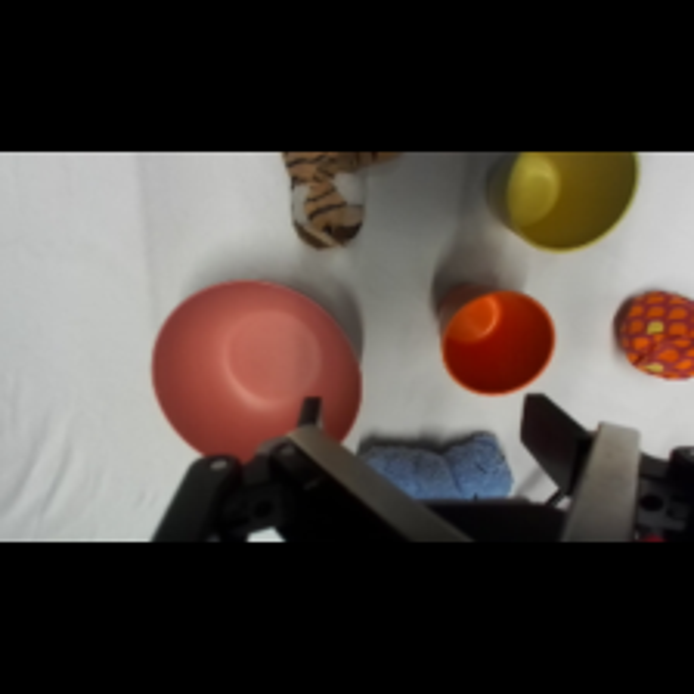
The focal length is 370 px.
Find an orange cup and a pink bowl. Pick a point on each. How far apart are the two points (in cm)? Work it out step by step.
Orange cup: pixel (494, 342), depth ≈ 32.5 cm
Pink bowl: pixel (237, 364), depth ≈ 35.6 cm
Gap across the image ≈ 23.3 cm
Depth gap = 35.6 − 32.5 = 3.1 cm
Total distance = √(gap across the image² + depth gap²) = √(23.3² + 3.1²) = 23.5 cm
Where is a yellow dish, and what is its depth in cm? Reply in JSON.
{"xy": [553, 199], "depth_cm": 29.5}
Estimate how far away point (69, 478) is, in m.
0.42
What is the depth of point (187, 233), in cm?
32.3
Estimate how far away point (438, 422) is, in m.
0.37
